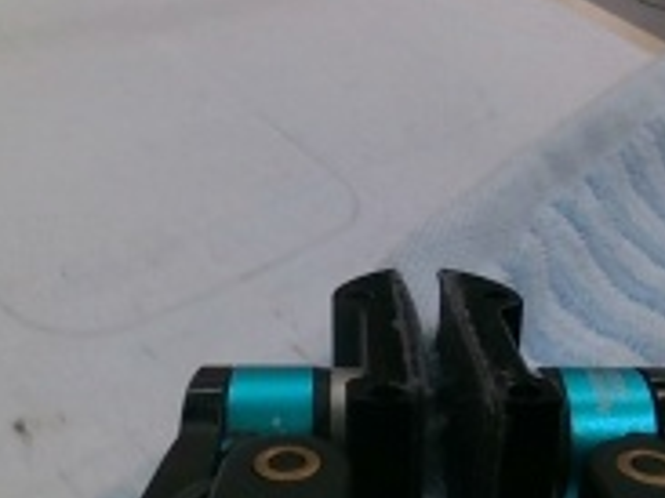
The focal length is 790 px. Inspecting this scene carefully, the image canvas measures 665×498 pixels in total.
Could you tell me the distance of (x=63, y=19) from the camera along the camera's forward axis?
36.8 centimetres

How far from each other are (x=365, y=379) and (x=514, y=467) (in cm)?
1.8

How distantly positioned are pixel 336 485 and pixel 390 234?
235 millimetres

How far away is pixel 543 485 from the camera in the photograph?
79 millimetres

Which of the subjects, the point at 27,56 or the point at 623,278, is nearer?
the point at 623,278

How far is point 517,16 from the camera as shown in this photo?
534 mm

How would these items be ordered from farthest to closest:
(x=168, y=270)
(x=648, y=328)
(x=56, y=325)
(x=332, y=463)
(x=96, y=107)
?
(x=96, y=107) > (x=168, y=270) > (x=56, y=325) > (x=648, y=328) > (x=332, y=463)

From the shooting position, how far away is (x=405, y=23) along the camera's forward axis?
1.543 feet

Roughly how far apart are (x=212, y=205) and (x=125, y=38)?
127 mm

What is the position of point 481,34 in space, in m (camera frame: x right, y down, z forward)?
(0.091, -0.130, 0.489)

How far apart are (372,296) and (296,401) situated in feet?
0.086

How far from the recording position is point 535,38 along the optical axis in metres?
0.510

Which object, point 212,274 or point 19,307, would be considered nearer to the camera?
point 19,307

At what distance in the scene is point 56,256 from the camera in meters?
0.246

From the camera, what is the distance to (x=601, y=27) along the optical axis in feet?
1.839

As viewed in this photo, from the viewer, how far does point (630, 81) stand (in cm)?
20.7

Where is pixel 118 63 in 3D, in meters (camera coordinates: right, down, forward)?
(-0.093, -0.080, 0.349)

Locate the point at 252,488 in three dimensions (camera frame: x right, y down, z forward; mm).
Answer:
(-7, 20, 66)

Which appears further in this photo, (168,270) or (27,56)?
(27,56)

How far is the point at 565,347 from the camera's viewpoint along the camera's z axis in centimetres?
16.4

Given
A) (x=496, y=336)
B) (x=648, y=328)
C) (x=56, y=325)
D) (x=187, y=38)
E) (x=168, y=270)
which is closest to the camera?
(x=496, y=336)

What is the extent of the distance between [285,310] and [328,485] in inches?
7.30

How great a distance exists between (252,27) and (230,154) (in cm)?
12.4
